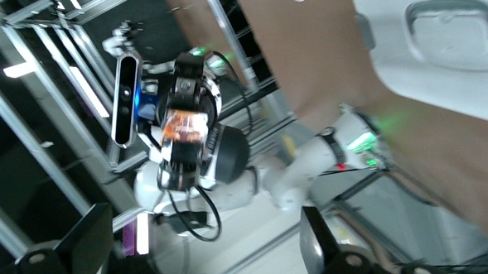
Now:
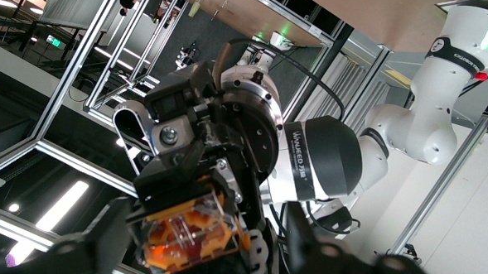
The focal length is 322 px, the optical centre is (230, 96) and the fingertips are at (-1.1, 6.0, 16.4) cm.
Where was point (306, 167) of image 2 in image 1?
[211, 153]
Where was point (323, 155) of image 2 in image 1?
[227, 151]
